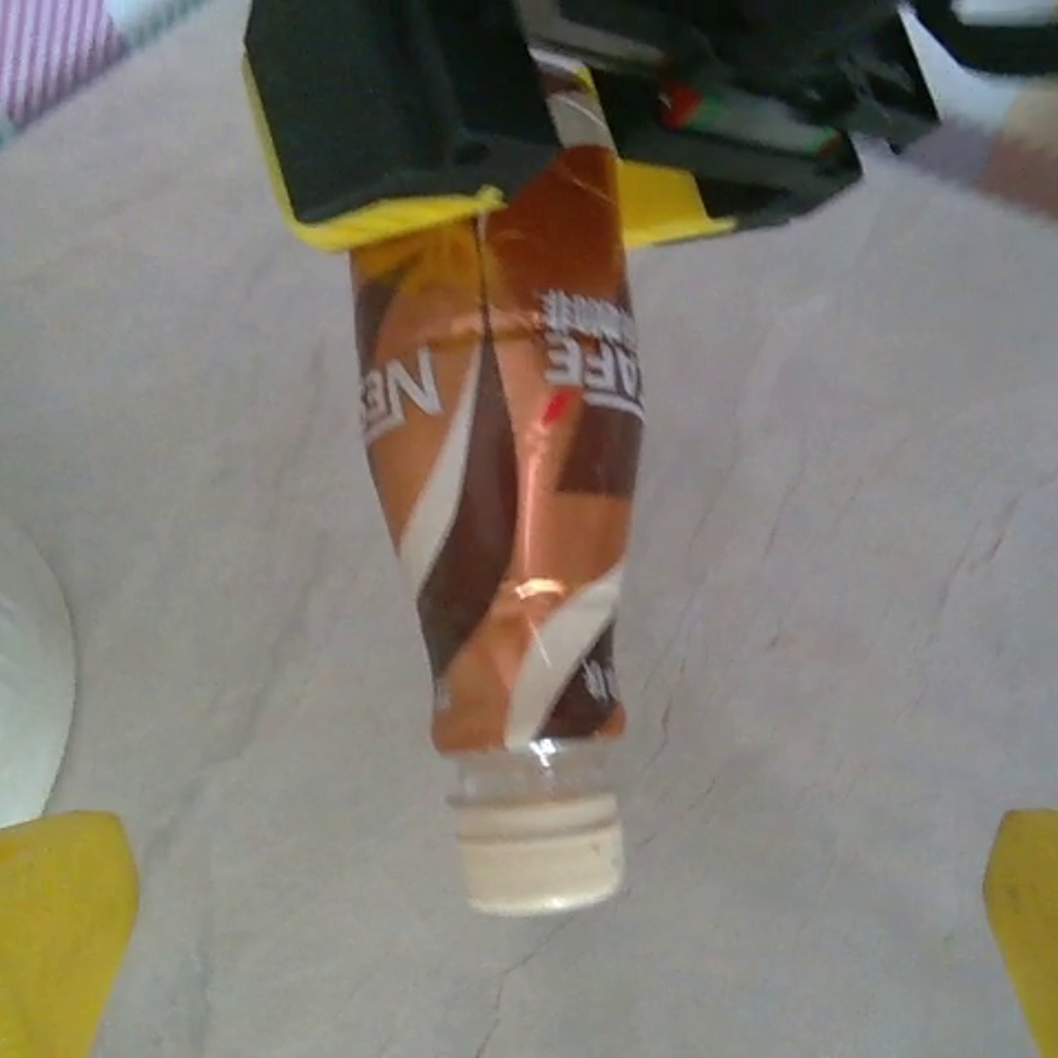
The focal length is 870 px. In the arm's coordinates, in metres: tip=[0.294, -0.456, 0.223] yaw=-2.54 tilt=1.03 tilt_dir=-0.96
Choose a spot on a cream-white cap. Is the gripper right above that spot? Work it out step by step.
Cream-white cap: pixel (547, 857)
Where the gripper would land: (567, 1005)
Gap right in the image ~ -0.003 m
Gap up in the image ~ 0.015 m
Image right, in the arm's axes = (cos(yaw), sin(yaw)) = (cos(-2.54), sin(-2.54)) = (-0.824, -0.566)
Image up, in the arm's axes = (-sin(yaw), cos(yaw)) = (0.566, -0.824)
Move = gap right * image right + gap up * image up = -0.003 * (-0.824, -0.566) + 0.015 * (0.566, -0.824) = (0.011, -0.011) m
Target = tip + move = (0.294, -0.456) + (0.011, -0.011) = (0.305, -0.467) m
Distance to move = sqrt(0.011**2 + (-0.011)**2) = 0.016 m
Lined up (within 0.02 m)? 0.016 < 0.02, so yes
